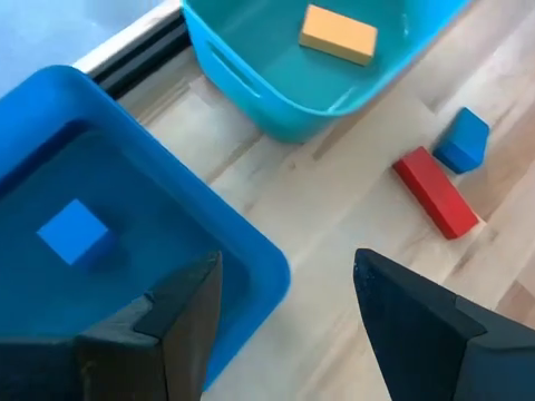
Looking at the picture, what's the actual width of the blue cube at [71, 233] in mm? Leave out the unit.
35
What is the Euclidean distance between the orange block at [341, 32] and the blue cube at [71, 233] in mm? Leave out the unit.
251
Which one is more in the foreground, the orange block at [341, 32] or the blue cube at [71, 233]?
blue cube
